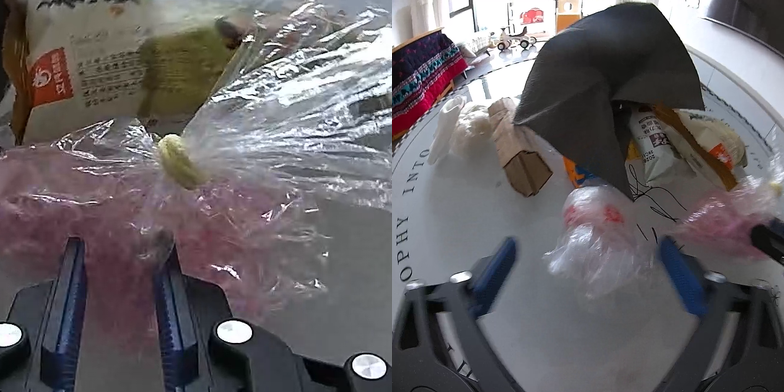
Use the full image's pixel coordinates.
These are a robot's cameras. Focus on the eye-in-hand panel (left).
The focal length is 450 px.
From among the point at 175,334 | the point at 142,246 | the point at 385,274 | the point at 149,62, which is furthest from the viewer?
the point at 385,274

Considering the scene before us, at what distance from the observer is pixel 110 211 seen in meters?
0.126

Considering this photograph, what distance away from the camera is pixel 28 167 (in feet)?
0.433

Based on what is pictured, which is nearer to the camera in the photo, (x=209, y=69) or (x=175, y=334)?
(x=175, y=334)

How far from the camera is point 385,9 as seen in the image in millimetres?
274

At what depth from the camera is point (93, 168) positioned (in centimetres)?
13.1

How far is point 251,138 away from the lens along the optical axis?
132 millimetres

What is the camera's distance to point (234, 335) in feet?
0.266

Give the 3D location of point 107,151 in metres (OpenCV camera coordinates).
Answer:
(-0.027, -0.014, 0.135)

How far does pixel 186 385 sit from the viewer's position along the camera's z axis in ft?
0.240

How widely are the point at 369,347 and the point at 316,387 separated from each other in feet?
0.330

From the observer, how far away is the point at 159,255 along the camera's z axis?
122mm

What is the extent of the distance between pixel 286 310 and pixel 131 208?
8.1 cm

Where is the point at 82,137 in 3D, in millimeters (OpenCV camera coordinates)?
(-36, -18, 138)

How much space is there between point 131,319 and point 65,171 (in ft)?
0.161

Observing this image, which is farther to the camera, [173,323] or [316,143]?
[316,143]

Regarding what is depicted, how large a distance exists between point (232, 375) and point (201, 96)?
0.342 feet
